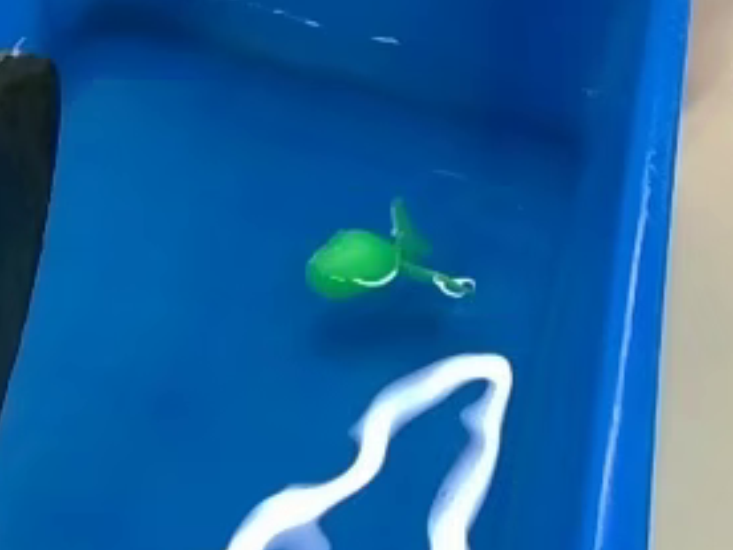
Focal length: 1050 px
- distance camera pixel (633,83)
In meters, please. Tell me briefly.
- Pixel (633,83) appears at a camera distance of 0.247 meters.
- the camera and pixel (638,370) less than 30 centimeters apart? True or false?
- true
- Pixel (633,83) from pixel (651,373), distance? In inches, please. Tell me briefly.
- Between pixel (633,83) and pixel (651,373), the distance is 3.4 inches.
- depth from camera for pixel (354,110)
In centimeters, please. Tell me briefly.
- The z-distance from the camera to pixel (354,110) is 32.5 centimeters.
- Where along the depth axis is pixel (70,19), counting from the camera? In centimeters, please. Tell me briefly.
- Pixel (70,19) sits 33.1 centimeters from the camera.
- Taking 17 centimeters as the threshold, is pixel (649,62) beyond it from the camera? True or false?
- true
